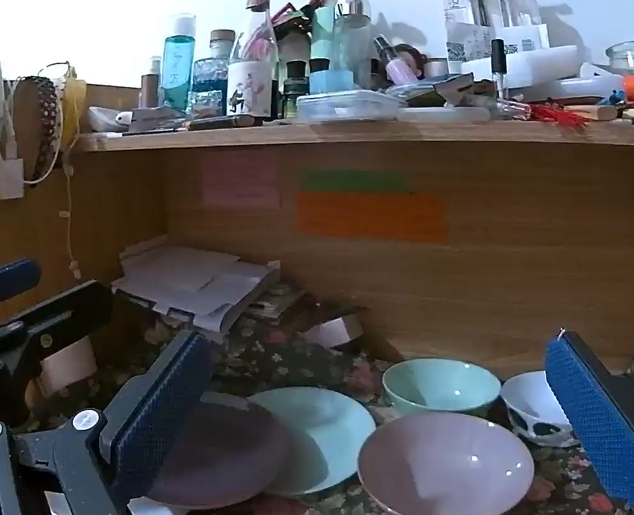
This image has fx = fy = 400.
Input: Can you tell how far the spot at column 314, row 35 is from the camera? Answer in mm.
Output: The camera is 422mm from the spot at column 314, row 35.
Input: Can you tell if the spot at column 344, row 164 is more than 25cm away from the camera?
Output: yes
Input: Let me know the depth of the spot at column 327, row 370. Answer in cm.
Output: Its depth is about 49cm.
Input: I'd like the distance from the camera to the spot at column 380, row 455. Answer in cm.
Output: Around 35cm.
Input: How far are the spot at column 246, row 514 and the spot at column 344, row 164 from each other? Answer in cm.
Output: They're about 44cm apart.
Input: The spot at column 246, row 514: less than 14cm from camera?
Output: no
